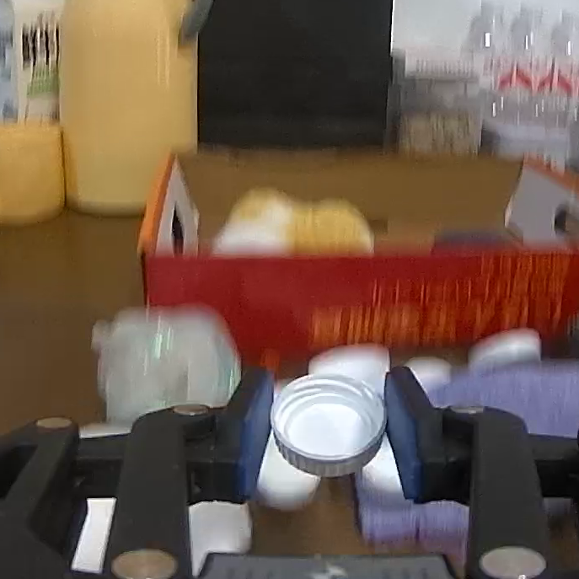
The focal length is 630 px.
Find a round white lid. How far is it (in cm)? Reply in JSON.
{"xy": [328, 425], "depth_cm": 12.9}
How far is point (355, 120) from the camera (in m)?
0.73
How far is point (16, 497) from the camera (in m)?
0.07
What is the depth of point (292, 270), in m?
0.32
